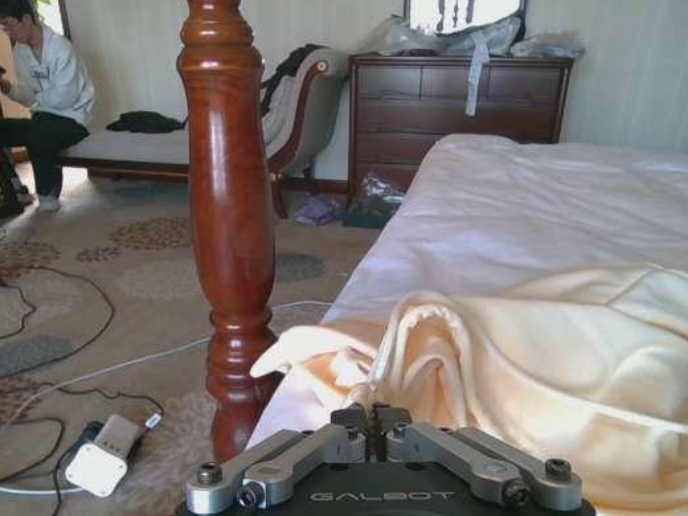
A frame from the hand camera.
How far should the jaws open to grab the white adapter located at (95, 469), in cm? 9.5 cm.
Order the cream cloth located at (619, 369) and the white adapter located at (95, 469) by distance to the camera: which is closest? The cream cloth.
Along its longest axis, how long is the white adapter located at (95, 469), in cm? 16.9 cm.
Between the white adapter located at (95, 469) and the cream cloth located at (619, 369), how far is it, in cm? 105.5 cm.
